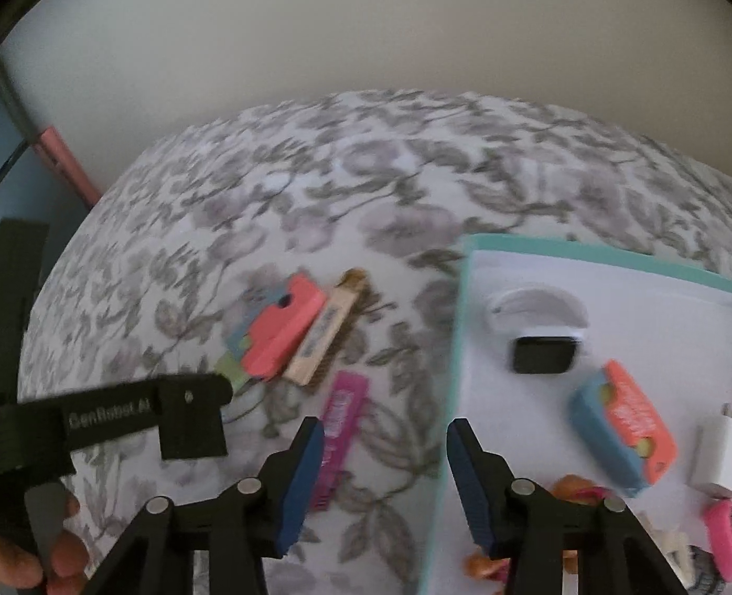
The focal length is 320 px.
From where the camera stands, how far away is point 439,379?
0.571ft

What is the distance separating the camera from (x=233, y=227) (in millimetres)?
299

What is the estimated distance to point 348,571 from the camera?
12.5cm

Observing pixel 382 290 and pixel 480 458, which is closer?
pixel 480 458

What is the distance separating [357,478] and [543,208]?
23.5 cm

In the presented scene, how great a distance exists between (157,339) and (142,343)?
0.02m

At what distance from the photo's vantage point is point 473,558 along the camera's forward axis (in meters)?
0.10

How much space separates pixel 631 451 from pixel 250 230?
0.33 metres

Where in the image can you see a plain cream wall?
(377,39)

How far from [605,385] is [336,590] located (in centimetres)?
18.0

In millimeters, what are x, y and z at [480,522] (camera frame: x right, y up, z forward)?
(27, -53, 60)

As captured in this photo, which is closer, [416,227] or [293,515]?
[293,515]

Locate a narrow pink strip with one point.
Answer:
(65, 162)

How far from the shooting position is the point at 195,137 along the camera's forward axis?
52.7 centimetres

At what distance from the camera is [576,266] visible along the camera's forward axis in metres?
0.17

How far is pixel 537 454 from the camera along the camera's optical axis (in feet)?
0.44

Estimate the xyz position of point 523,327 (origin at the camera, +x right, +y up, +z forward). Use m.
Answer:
(0.076, -0.013, 0.143)

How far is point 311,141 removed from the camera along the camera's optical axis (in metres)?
0.36

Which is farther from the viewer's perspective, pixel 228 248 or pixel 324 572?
pixel 228 248
